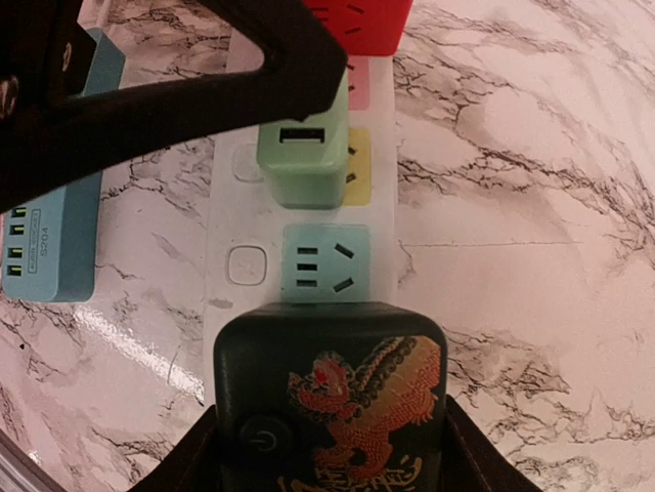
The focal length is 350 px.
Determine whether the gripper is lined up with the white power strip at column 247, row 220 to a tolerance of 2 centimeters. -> Nope.
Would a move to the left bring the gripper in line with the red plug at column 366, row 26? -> Nope.
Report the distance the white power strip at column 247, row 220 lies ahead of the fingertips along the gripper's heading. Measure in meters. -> Approximately 0.066 meters.
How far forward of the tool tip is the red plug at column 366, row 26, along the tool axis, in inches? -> Approximately 3.4 inches.
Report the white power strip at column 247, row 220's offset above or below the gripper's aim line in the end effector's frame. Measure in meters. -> 0.035 meters up.
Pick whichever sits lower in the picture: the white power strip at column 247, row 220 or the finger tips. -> The finger tips.
